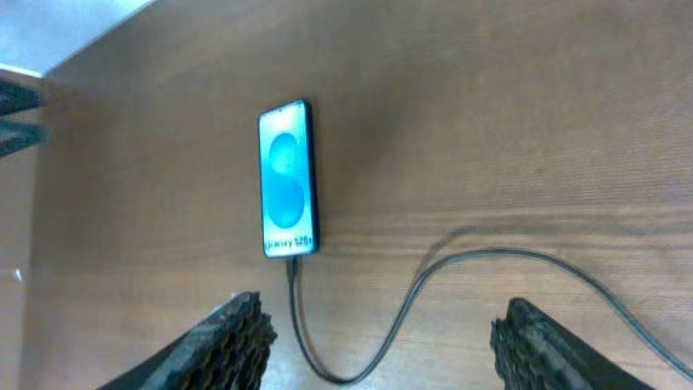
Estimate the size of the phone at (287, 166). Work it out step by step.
Physical size ~ 15.9 cm
Opposite edges: (285, 105), (291, 256)
Size in the image = sqrt((291 - 285)**2 + (256 - 105)**2) = 151 px
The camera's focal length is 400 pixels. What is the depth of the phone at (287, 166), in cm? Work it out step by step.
Distance from the camera = focal length * physical size / size in the image = 400 * 15.9 / 151 = 42.1 cm
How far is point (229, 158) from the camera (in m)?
0.482
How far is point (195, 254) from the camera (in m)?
0.496
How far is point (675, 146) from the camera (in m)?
0.246
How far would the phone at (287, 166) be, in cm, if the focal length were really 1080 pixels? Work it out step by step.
Distance from the camera = focal length * physical size / size in the image = 1080 * 15.9 / 151 = 113.7 cm
